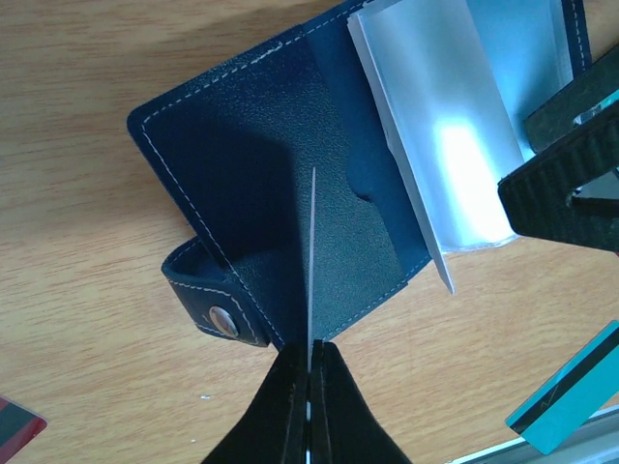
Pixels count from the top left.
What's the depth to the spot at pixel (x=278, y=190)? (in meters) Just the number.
0.121
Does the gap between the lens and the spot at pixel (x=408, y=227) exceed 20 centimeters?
No
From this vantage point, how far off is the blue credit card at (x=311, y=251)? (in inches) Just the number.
5.1
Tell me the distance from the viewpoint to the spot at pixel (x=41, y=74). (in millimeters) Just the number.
111
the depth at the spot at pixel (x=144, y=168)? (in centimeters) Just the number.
12.6
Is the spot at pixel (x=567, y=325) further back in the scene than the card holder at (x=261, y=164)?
Yes
